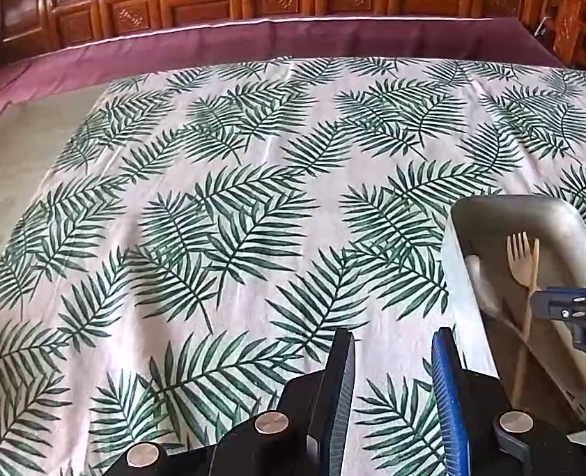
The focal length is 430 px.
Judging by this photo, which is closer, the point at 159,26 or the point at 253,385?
the point at 253,385

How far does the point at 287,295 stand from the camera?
13.65 inches

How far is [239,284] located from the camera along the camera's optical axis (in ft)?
1.176

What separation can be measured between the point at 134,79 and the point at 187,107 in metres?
0.176

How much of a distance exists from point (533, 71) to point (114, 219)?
679 mm

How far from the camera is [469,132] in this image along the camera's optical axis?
0.488 meters

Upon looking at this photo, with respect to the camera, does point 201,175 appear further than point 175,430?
Yes

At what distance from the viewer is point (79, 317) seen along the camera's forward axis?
34.6 centimetres

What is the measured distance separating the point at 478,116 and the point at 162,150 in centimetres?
41.0

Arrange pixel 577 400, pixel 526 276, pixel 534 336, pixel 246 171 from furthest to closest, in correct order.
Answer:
pixel 246 171 > pixel 526 276 > pixel 534 336 > pixel 577 400

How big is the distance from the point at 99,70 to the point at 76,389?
0.968m

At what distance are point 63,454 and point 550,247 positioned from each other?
0.454m

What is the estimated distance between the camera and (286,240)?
38.9 centimetres

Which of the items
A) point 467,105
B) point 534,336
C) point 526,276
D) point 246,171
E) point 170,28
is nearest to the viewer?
point 534,336

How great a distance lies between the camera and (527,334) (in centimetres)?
29.2

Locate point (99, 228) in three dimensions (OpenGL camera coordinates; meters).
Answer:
(-0.203, 0.009, -0.416)

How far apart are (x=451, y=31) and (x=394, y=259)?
0.936 meters

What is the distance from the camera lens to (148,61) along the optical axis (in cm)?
100.2

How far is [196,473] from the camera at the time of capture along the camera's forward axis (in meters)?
0.081

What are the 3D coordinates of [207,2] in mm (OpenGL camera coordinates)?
(-298, 705, -1159)

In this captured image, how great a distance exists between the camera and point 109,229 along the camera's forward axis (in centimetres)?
41.6

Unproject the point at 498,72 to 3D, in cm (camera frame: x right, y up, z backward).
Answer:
(32.7, 27.8, -61.0)

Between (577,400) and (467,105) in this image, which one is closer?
(577,400)
